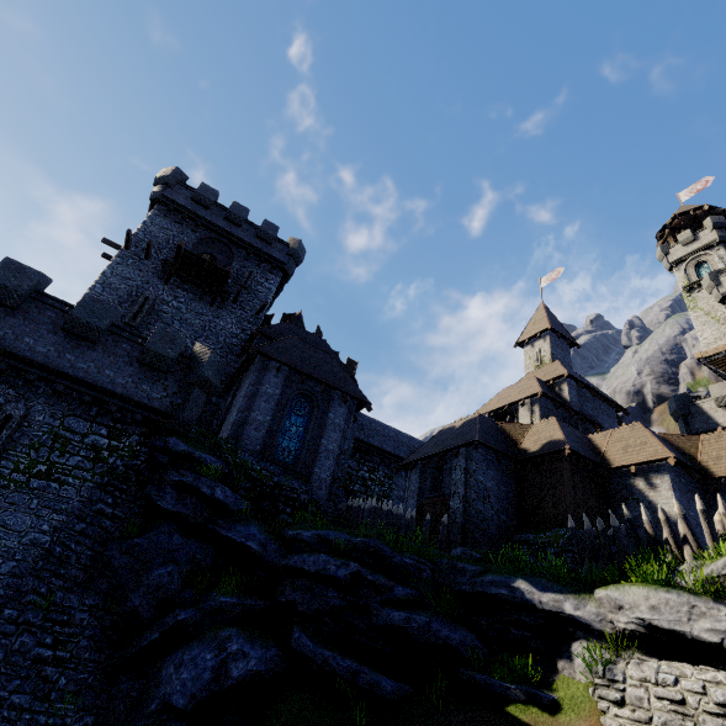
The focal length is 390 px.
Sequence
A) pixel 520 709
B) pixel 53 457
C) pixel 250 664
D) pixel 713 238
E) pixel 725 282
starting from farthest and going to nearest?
pixel 713 238, pixel 725 282, pixel 53 457, pixel 250 664, pixel 520 709

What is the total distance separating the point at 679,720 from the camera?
8621 millimetres

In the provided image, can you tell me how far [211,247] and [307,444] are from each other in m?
17.2

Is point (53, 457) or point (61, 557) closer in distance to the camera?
point (61, 557)

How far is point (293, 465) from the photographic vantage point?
1923cm

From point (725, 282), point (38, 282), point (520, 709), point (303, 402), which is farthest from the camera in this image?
point (725, 282)

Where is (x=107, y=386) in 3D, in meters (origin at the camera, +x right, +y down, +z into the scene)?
(-10.38, 0.94, 15.71)

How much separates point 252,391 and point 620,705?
16340mm

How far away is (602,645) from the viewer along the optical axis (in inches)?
415

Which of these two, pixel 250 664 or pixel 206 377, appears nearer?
pixel 250 664

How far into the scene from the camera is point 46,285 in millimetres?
16332

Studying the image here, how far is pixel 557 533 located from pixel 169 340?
1930 cm

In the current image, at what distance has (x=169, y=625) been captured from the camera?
12445 mm

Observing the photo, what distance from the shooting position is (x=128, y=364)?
16.4m

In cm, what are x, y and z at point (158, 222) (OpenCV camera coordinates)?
(-1411, -967, 2647)

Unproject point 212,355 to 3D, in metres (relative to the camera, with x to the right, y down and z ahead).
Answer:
(-7.01, -0.35, 18.08)

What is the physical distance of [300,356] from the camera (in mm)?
21865

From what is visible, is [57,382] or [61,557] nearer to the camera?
[61,557]

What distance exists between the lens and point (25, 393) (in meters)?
14.4

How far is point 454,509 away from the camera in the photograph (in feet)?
67.5

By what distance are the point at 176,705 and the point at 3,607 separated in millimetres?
6494

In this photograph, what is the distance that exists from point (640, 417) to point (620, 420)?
516 centimetres

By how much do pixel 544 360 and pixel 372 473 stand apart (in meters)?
18.7
